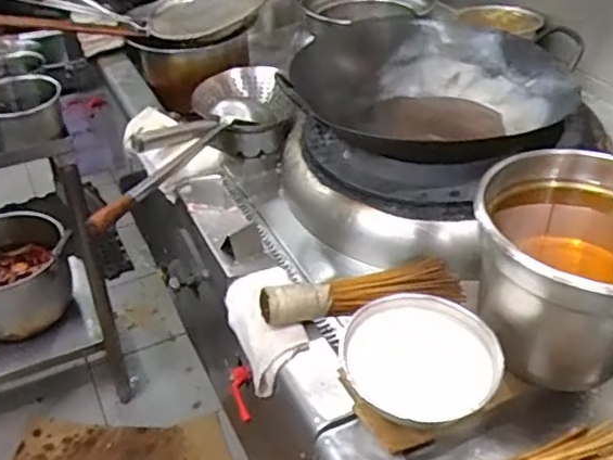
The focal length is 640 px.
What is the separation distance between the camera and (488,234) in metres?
0.70

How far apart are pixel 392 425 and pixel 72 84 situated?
4.978 feet

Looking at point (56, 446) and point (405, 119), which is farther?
point (56, 446)

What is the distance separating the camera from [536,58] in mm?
1107

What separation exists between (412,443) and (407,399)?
0.06 m

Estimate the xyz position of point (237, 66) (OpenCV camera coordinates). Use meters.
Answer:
(-0.142, -0.333, 1.306)

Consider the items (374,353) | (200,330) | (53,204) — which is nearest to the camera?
(374,353)

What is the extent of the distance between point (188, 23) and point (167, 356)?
3.136 ft

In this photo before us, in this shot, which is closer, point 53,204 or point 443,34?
point 443,34

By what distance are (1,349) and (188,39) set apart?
0.85 m

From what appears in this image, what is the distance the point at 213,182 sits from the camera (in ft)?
3.26

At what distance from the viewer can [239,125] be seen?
1182mm

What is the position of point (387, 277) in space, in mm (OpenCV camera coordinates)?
(110, 64, 881)

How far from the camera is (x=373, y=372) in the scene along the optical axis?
27.35 inches

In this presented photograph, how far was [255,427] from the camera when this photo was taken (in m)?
1.28

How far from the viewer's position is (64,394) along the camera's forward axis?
167.2 cm

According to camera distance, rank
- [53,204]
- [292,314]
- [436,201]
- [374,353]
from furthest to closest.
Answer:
[53,204]
[436,201]
[292,314]
[374,353]

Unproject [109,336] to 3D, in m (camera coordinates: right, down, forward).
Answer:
(-0.487, 0.264, 1.563)

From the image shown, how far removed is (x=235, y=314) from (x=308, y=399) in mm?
195

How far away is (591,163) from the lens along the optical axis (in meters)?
0.73

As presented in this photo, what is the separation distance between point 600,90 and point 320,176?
2.233 feet

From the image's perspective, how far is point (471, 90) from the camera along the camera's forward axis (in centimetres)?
114.7

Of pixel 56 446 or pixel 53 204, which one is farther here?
pixel 53 204
